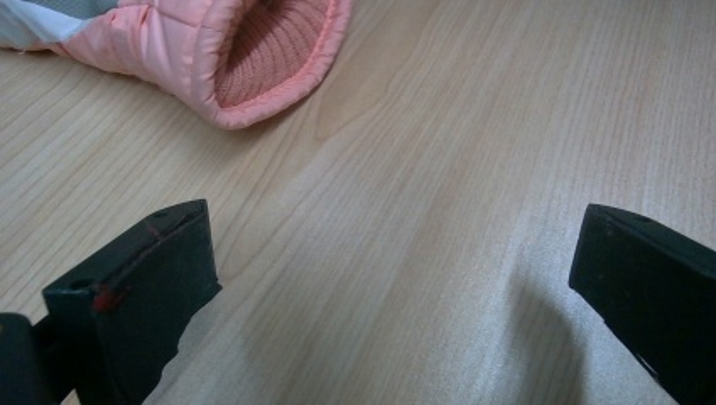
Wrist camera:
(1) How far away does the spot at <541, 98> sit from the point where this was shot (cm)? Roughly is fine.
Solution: 14 centimeters.
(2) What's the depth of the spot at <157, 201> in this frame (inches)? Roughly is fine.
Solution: 5 inches.
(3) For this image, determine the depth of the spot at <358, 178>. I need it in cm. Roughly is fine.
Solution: 13 centimeters.
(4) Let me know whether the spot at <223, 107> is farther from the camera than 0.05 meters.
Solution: Yes.
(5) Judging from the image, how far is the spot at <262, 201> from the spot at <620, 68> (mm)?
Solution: 148 millimeters.
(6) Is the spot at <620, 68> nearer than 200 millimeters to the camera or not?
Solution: Yes.
